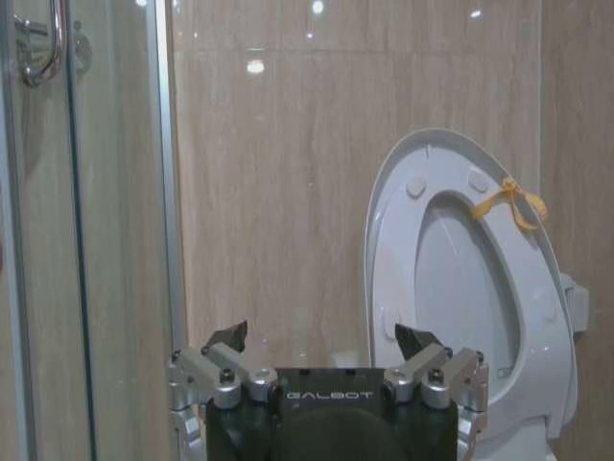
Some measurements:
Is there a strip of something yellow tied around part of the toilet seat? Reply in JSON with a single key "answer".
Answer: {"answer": "yes"}
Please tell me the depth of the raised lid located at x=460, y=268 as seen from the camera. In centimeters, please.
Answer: About 60.2 cm.
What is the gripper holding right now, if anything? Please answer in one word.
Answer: Nothing
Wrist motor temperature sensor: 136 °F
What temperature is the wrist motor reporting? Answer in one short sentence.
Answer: The wrist motor is reporting 136 °F.
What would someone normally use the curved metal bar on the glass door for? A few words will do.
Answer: Pulling the door open or shut
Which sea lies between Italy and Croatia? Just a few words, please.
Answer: The Adriatic Sea
